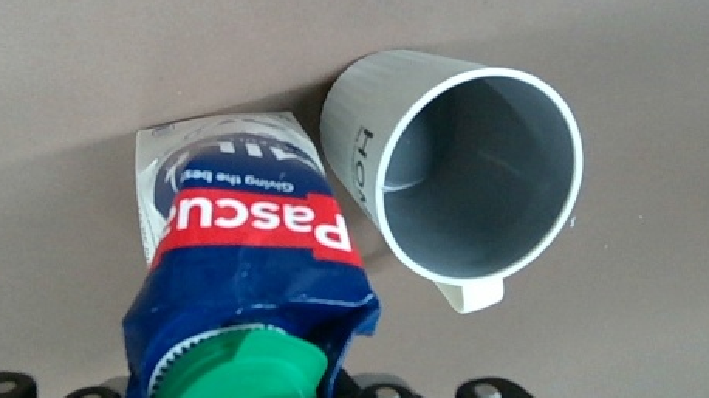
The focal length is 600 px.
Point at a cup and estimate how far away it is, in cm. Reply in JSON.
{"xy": [460, 154], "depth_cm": 29.9}
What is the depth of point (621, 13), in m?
0.32
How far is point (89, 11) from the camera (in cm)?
26.4
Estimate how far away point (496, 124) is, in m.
0.27
